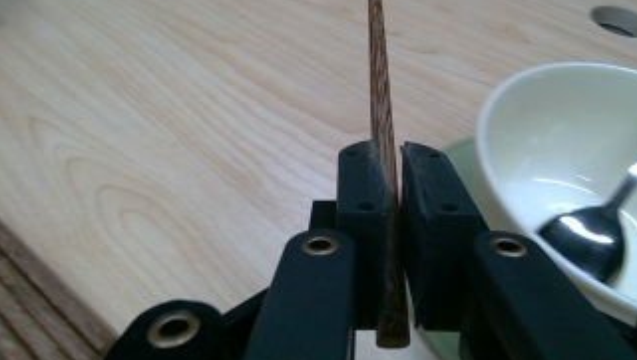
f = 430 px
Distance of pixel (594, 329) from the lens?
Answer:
5.3 cm
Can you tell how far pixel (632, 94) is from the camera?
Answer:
18.2 cm
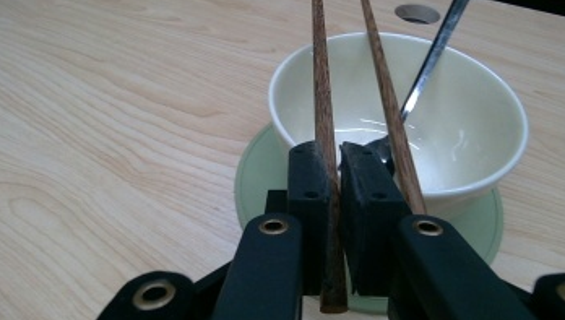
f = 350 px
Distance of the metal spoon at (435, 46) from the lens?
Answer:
19.5 cm
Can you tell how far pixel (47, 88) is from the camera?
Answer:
29.3 cm
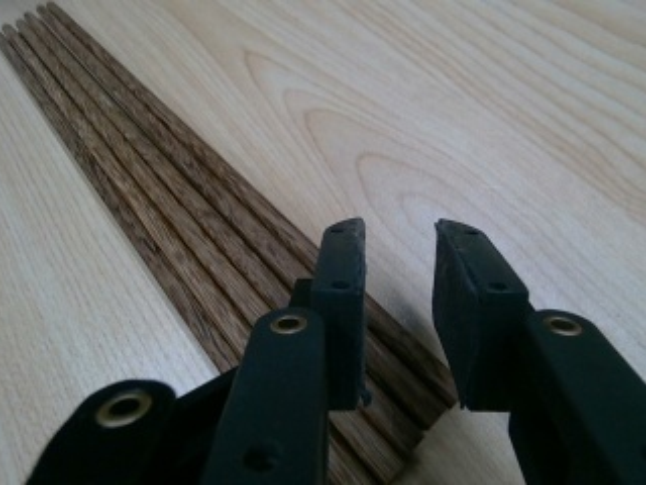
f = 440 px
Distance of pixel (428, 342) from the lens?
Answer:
11.4 cm
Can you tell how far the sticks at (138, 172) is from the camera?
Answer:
15.8 cm
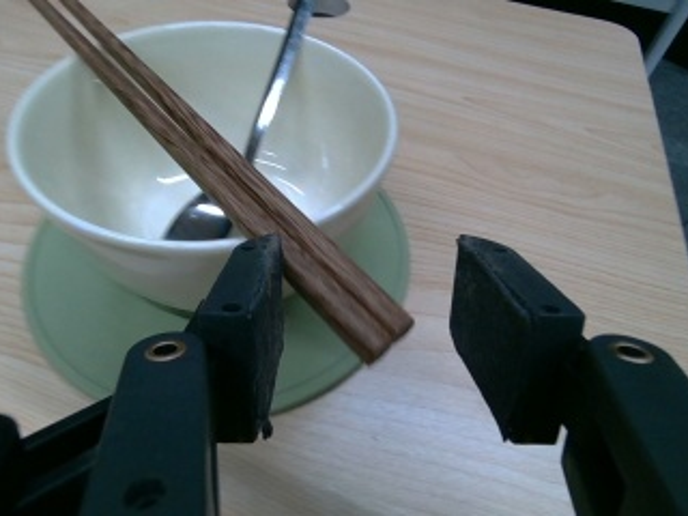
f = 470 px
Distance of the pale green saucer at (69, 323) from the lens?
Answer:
17.0 cm
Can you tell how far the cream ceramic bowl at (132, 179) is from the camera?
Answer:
19.0 cm
